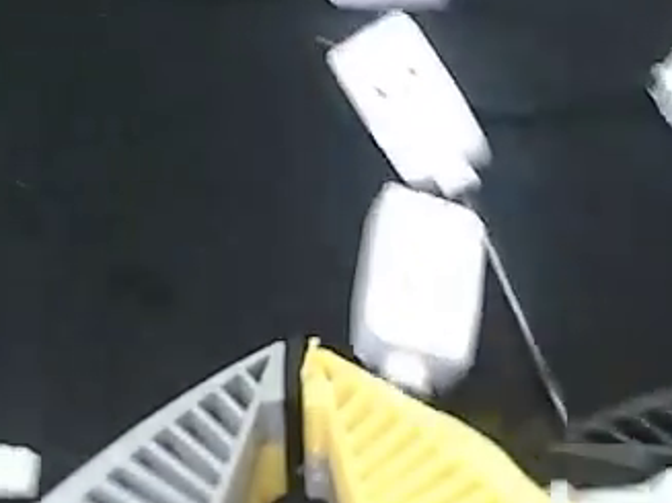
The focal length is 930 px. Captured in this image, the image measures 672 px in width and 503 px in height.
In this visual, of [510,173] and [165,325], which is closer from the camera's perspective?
[165,325]

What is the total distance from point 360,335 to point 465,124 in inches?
3.07

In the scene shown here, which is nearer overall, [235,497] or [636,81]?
[235,497]

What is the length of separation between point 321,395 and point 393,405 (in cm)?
1.1

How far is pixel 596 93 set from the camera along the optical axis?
0.341 m

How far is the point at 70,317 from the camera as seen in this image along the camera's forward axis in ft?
0.791

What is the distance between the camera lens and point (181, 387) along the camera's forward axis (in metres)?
0.240

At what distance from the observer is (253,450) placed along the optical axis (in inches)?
4.31

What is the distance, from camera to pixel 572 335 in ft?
0.926

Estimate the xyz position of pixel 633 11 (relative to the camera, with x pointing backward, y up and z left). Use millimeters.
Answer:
(-372, 97, -120)

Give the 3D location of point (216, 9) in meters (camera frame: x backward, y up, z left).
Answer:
(-0.310, 0.081, 0.040)

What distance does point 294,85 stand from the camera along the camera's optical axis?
0.992 feet

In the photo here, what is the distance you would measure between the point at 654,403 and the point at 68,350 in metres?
0.149

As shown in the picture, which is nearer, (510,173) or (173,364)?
(173,364)

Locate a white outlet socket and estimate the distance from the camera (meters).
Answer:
[422, 274], 0.254 meters

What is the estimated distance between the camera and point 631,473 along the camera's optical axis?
0.139 m

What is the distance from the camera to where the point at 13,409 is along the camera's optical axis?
0.225 m

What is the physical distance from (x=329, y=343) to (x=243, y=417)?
5.83 inches
